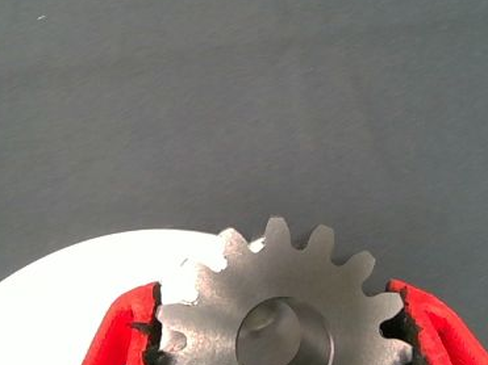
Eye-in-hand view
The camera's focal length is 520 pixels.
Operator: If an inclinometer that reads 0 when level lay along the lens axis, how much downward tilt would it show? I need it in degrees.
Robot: 76
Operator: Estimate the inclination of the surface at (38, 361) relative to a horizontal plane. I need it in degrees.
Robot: 1
